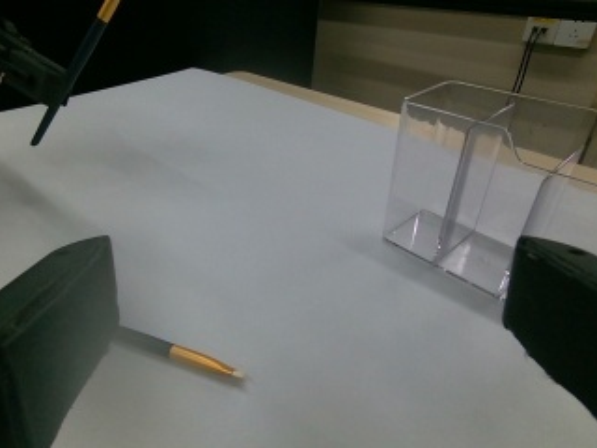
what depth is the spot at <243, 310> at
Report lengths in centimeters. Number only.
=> 23.5
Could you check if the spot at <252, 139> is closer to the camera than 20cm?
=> no
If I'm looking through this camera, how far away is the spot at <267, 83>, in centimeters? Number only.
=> 69.3
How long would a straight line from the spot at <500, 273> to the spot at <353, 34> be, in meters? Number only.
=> 1.602
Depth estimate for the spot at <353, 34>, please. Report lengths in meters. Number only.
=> 1.630
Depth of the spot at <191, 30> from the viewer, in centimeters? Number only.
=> 98.6
